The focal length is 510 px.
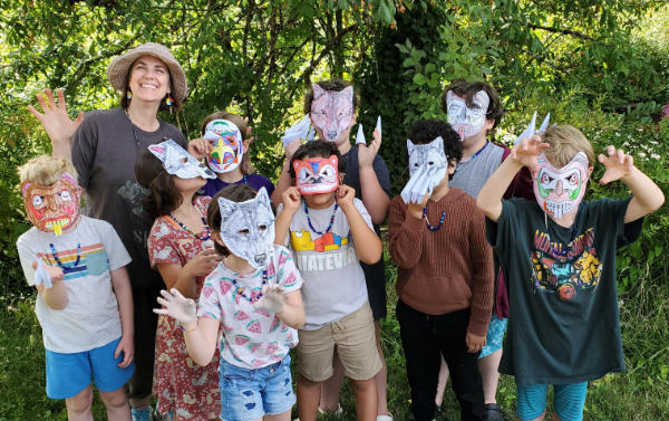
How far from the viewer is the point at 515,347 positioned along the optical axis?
220 centimetres

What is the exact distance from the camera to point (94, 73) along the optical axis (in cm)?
543

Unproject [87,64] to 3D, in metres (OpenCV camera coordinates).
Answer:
(-2.56, -1.52, 5.32)

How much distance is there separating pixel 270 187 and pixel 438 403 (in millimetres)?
1628

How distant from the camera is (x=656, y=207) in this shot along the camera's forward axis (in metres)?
1.94

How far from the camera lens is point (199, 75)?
16.9ft

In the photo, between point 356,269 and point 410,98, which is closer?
point 356,269

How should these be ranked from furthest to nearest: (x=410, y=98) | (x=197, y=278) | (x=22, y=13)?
1. (x=22, y=13)
2. (x=410, y=98)
3. (x=197, y=278)

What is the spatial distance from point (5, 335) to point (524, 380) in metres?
4.18

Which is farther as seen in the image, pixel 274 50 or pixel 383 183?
pixel 274 50

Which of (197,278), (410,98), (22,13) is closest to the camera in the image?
(197,278)

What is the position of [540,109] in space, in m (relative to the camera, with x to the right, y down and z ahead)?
(1.84, -0.90, 4.59)

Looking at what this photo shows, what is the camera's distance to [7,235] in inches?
196

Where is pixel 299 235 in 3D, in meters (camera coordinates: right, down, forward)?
(-0.17, 0.12, 2.43)

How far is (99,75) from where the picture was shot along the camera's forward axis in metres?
5.48

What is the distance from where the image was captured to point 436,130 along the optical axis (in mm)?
2432

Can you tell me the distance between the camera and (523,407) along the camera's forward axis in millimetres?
2316

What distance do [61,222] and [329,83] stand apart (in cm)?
151

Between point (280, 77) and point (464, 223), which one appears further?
point (280, 77)

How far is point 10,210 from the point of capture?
15.9ft

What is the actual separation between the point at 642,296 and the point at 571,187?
7.95 ft

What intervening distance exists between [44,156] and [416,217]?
170 centimetres

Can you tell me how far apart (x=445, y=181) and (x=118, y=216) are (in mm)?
1655
